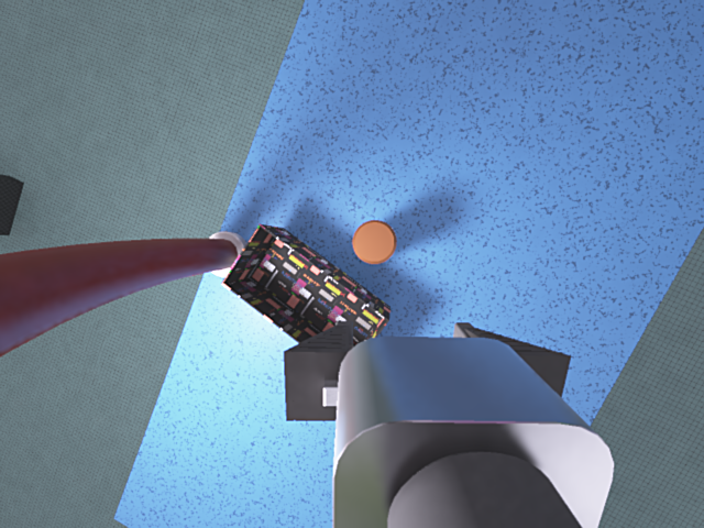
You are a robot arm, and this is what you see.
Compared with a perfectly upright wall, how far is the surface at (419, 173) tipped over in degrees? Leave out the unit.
90
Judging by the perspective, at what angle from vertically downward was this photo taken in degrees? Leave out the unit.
9
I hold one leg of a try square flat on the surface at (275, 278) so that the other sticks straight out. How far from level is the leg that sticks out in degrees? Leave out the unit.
90
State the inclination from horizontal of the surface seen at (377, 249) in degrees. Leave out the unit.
0
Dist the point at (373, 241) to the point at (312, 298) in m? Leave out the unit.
0.206
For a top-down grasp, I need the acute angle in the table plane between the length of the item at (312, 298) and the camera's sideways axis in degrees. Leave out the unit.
36
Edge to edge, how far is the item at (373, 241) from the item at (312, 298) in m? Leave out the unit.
0.052
